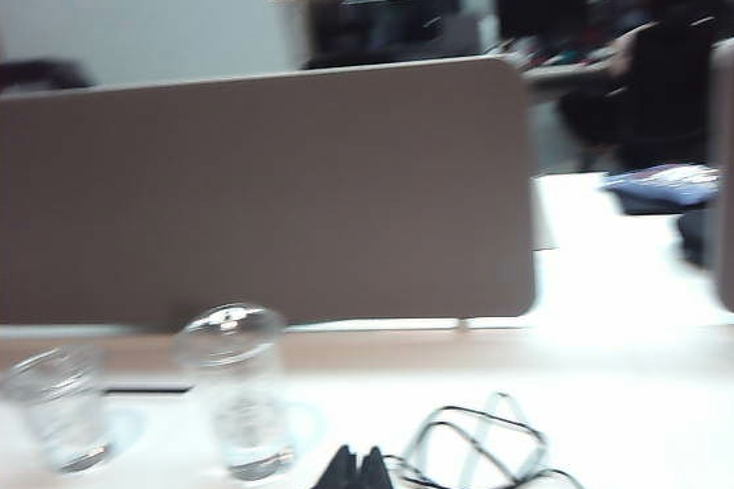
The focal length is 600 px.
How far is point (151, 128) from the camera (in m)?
0.712
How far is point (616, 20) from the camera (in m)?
3.774
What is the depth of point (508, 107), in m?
0.646
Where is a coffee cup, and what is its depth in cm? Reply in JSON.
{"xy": [61, 406], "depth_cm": 56.1}
